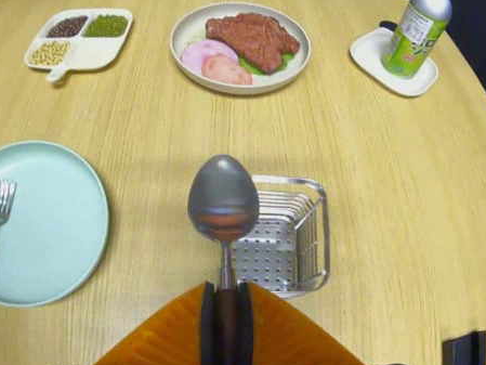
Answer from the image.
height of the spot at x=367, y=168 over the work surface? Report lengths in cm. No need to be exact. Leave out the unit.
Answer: 0
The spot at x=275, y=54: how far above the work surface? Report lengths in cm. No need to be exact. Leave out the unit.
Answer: 3
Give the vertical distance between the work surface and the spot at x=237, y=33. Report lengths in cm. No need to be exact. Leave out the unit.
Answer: 3
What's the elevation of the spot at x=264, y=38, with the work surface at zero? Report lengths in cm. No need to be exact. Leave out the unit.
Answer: 3
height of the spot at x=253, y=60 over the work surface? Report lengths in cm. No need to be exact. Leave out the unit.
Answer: 2
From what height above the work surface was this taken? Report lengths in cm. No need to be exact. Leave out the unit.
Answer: 34
